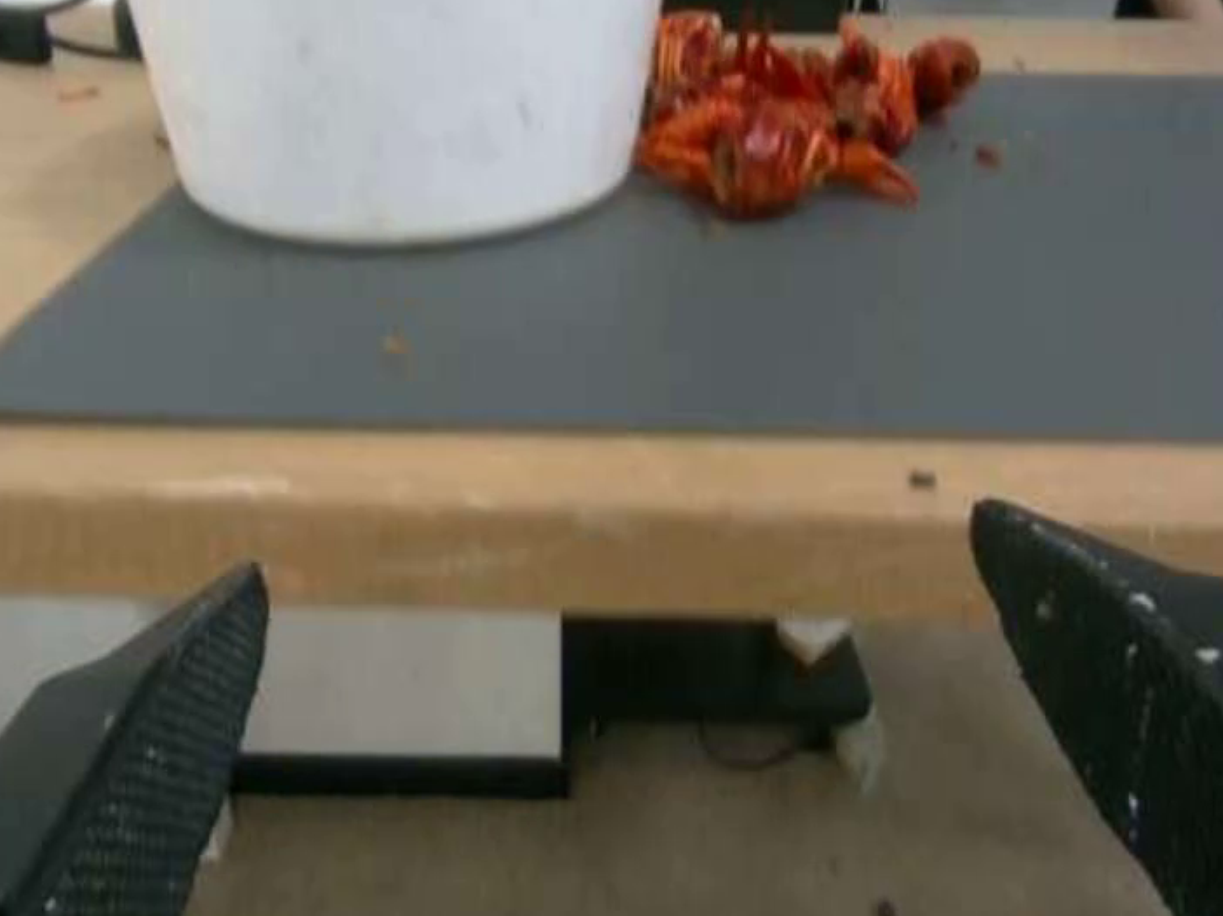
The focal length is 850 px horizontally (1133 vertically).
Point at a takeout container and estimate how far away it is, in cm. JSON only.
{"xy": [396, 40], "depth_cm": 24.8}
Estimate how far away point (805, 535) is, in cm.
17.9
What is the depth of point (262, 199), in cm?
28.0
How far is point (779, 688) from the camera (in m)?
1.218
